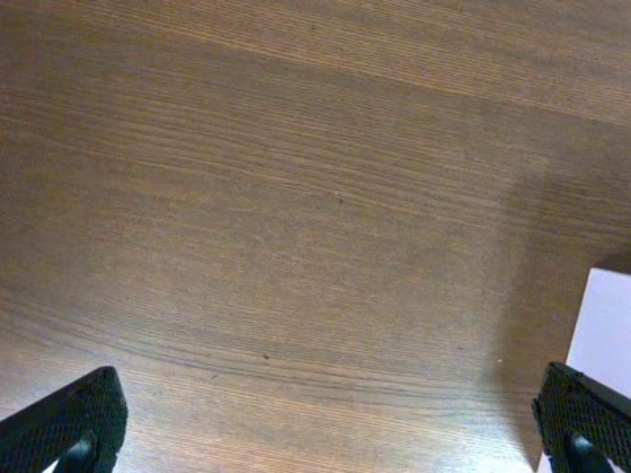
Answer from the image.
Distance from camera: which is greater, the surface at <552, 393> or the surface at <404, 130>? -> the surface at <404, 130>
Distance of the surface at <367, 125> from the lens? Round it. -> roughly 14 inches
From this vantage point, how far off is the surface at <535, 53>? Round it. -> roughly 13 inches
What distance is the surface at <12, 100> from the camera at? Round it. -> roughly 14 inches
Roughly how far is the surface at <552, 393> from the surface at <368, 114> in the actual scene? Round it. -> roughly 12 inches
